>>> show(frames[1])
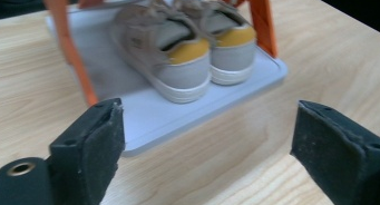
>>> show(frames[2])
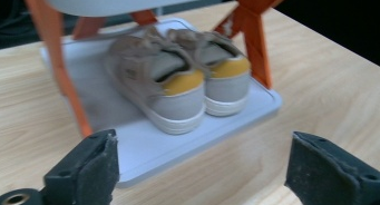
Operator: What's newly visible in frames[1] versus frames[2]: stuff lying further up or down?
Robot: down
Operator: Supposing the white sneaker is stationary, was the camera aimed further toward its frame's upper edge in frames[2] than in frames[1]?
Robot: yes
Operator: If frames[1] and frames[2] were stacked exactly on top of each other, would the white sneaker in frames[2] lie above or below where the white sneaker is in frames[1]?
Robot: below
